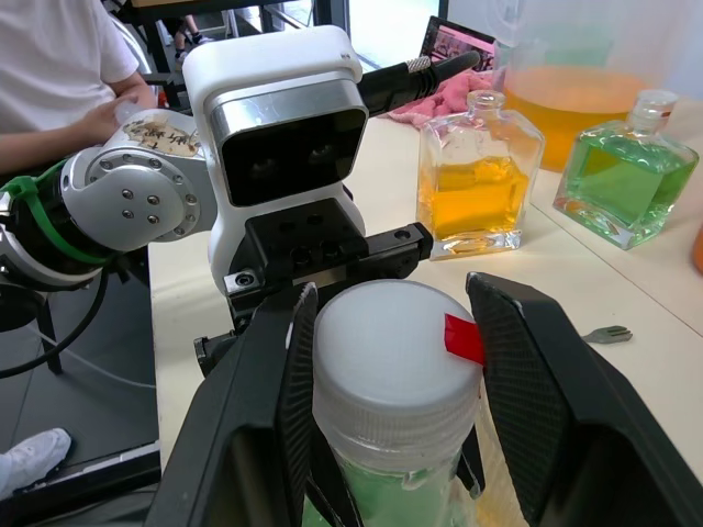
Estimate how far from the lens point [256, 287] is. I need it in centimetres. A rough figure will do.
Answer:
14
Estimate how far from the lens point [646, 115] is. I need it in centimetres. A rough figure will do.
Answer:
37
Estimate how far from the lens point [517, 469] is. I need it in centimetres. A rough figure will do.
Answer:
7
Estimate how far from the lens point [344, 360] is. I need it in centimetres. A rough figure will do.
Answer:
9
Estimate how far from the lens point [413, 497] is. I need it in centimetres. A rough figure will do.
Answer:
11
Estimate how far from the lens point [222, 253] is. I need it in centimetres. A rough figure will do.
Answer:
16
